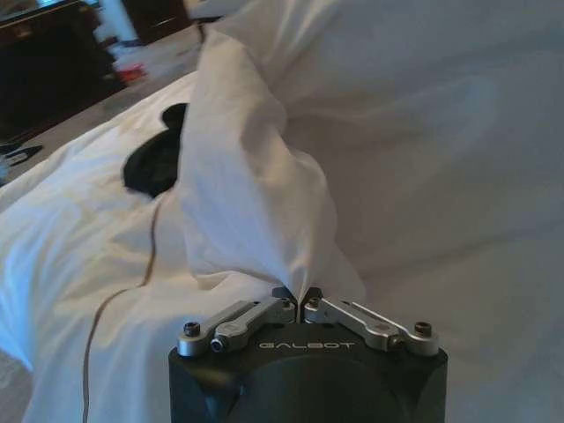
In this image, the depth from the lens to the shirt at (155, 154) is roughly 65.9 cm.
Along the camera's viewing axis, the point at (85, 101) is 295.9 cm out.
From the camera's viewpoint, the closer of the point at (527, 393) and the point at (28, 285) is the point at (527, 393).
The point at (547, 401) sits 29.9 cm from the camera.
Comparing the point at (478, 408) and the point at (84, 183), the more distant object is the point at (84, 183).
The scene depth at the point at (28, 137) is 271.9 cm.
